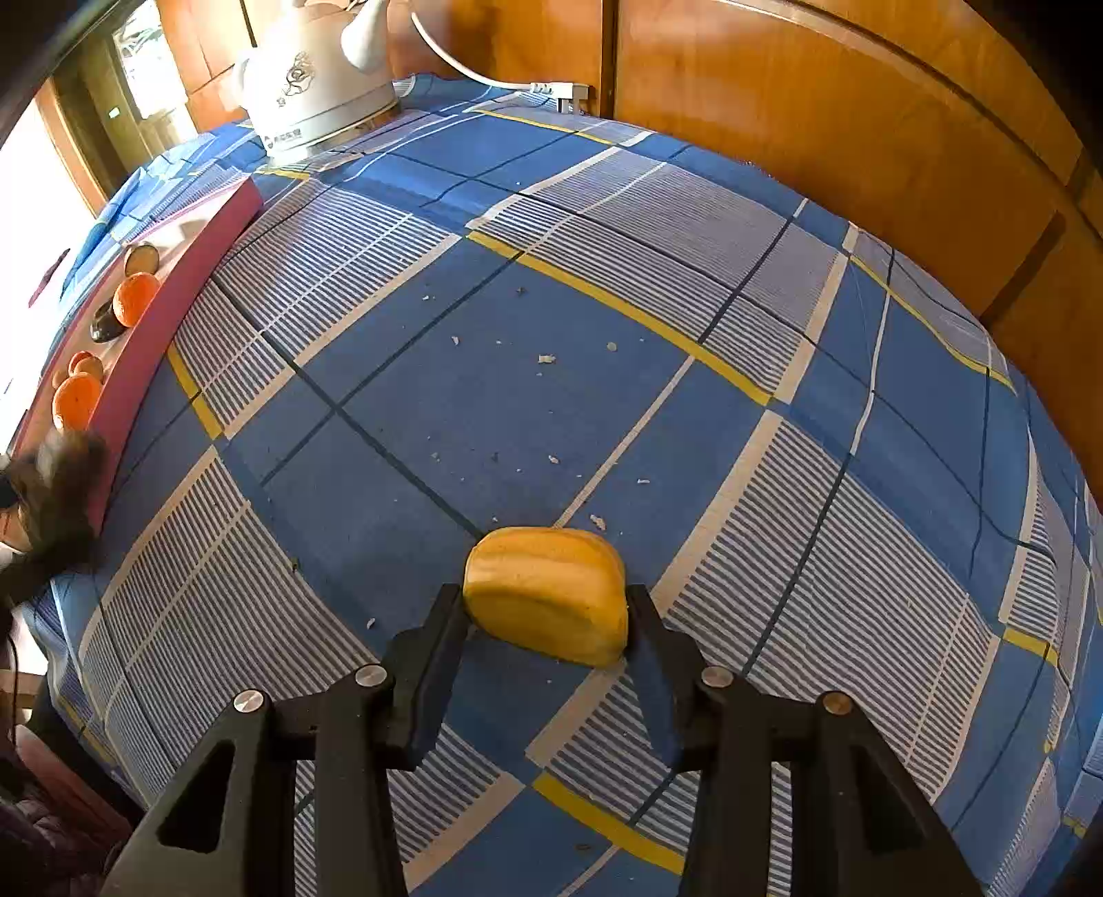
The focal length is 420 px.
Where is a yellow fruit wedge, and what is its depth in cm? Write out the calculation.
Location: (545, 590)
Edge pixels: (463, 586), (625, 602)
Size in the image = √((625 - 463)² + (602 - 586)²) = 163 px
Real size ≈ 4.2 cm
Distance = focal length × real size / size in the image = 420 × 4.2 / 163 = 10.8 cm
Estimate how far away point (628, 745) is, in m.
0.104
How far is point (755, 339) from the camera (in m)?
0.159
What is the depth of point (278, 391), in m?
0.153
